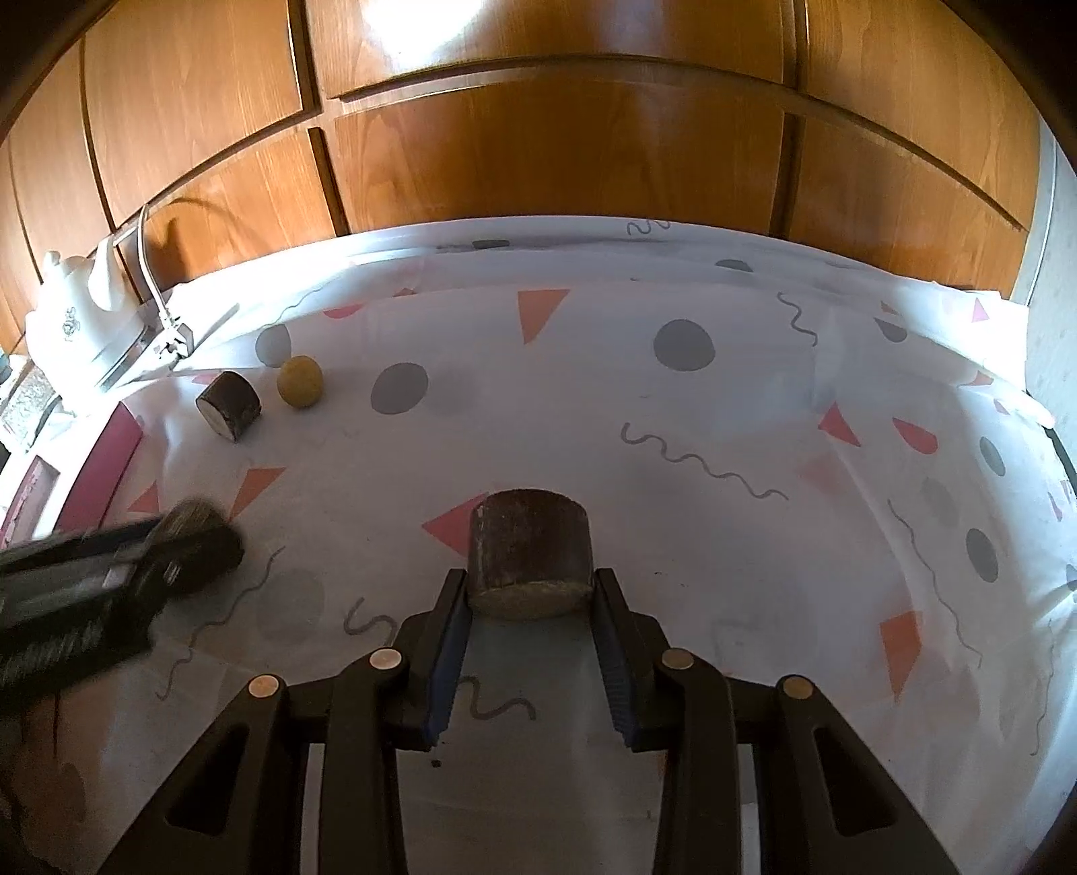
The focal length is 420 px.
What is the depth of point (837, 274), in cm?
24.3
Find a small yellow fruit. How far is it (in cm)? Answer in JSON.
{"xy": [301, 375], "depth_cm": 18.4}
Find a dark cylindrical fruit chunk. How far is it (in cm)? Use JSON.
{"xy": [529, 557], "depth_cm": 10.8}
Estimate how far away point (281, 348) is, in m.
0.21
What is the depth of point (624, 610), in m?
0.10
